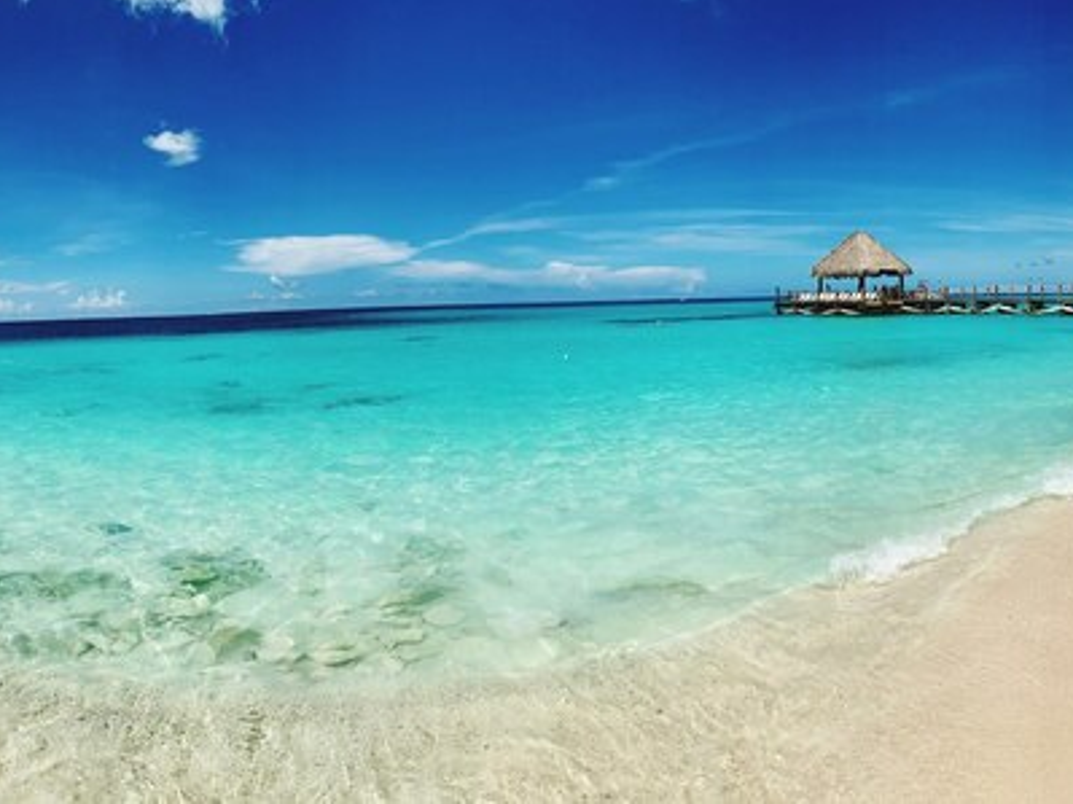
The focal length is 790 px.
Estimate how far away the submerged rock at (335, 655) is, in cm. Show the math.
Edge pixels: (310, 659), (367, 653)
Physical size ≈ 32.0 cm
Size in pixels = √((367 − 310)² + (659 − 653)²) = 57 px
Depth = focal length × physical size ÷ size in pixels = 790 × 32.0 ÷ 57 = 443.5 cm
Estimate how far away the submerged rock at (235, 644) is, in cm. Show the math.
Edge pixels: (208, 642), (262, 637)
Physical size ≈ 31.9 cm
Size in pixels = √((262 − 208)² + (642 − 637)²) = 54 px
Depth = focal length × physical size ÷ size in pixels = 790 × 31.9 ÷ 54 = 466.7 cm
